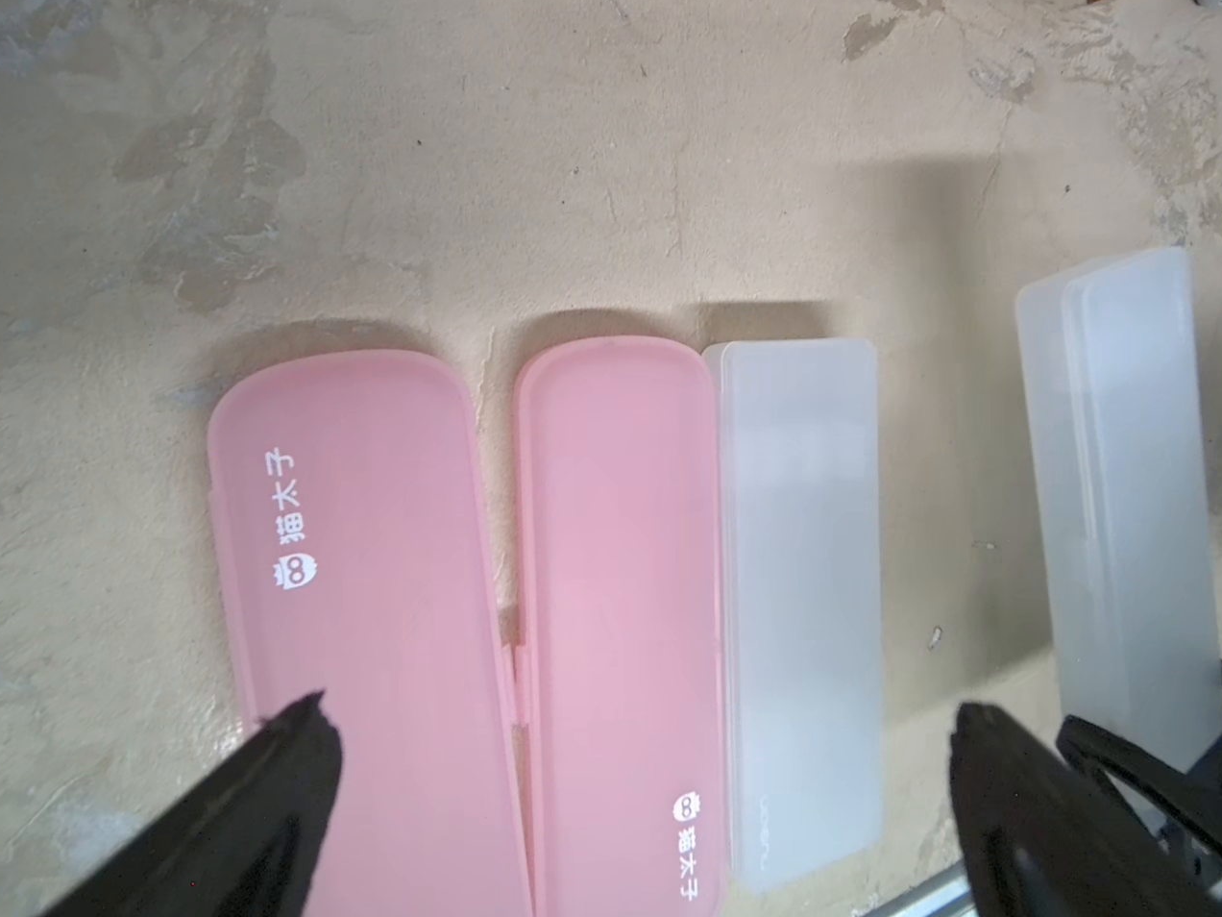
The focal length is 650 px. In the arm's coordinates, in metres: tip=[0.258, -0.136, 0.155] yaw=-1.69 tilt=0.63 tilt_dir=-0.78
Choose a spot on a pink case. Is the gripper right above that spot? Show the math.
Pink case: pixel (612, 404)
Spot straight below the gripper: (495, 541)
Error right in the image ≈ 0.039 m
Error up in the image ≈ 0.042 m
Image right, in the arm's axes = (cos(yaw), sin(yaw)) = (cos(-1.69), sin(-1.69)) = (-0.119, -0.993)
Image up, in the arm's axes = (-sin(yaw), cos(yaw)) = (0.993, -0.119)
Move = error right × image right + error up × image up = 0.039 × (-0.119, -0.993) + 0.042 × (0.993, -0.119) = (0.037, -0.044) m
Target = tip + move = (0.258, -0.136) + (0.037, -0.044) = (0.295, -0.180) m
Length of the move = √(0.037² + (-0.044)²) = 0.057 m
Lined up (within 0.02 m)? 0.057 ≥ 0.02, so no
